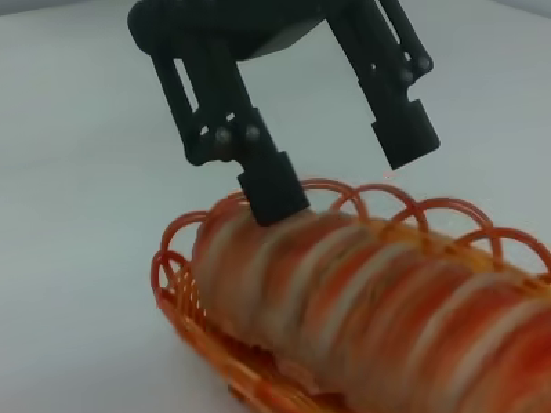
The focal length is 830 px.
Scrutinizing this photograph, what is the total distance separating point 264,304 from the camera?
0.265m

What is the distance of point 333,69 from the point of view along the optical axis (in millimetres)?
613

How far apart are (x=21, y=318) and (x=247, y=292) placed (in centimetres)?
13.4

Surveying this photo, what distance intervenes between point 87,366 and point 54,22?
21.46 inches

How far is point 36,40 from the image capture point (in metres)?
0.741

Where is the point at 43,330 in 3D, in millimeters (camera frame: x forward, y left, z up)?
(344, 96, -52)

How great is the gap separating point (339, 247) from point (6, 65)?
0.496 metres

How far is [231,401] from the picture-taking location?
300mm

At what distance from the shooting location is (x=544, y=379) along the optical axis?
221 millimetres

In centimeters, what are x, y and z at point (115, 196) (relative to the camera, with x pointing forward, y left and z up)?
(45.1, 8.7, 0.5)

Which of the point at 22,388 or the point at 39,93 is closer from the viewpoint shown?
the point at 22,388

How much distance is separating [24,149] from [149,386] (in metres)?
0.257

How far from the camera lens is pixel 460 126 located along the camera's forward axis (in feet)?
1.655

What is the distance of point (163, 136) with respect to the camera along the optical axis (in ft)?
1.714

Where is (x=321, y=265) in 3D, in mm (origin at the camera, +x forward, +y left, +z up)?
(260, -14, -18)

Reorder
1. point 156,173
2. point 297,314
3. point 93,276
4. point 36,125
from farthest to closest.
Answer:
point 36,125
point 156,173
point 93,276
point 297,314

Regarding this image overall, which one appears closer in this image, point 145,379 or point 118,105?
point 145,379

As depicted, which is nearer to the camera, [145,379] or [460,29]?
[145,379]

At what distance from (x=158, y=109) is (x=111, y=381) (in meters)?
0.285

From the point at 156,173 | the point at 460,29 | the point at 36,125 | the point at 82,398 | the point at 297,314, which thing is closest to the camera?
the point at 297,314

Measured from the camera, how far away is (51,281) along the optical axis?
0.378 meters

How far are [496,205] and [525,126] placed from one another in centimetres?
10.2

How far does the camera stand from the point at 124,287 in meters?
0.370
